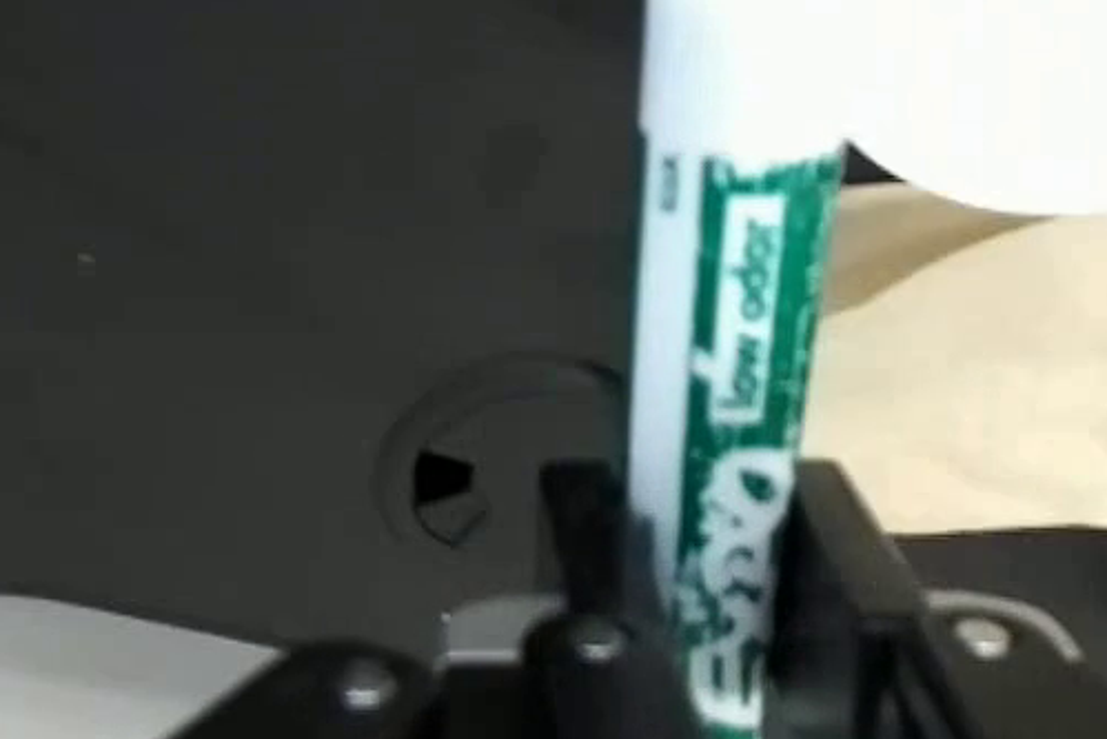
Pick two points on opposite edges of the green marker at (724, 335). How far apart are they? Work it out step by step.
True span ≈ 1.6 cm
Endpoints: (633, 332), (815, 338)
Span in the image = √((815 − 633)² + (338 − 332)²) = 182 px
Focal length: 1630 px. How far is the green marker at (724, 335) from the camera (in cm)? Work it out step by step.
Distance = focal length × true span ÷ span in the image = 1630 × 1.6 ÷ 182 = 14.3 cm
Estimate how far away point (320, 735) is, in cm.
11.3
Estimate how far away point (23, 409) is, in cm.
37.3
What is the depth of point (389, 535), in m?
0.41
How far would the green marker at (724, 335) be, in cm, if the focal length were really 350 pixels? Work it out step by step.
Distance = focal length × true span ÷ span in the image = 350 × 1.6 ÷ 182 = 3.1 cm
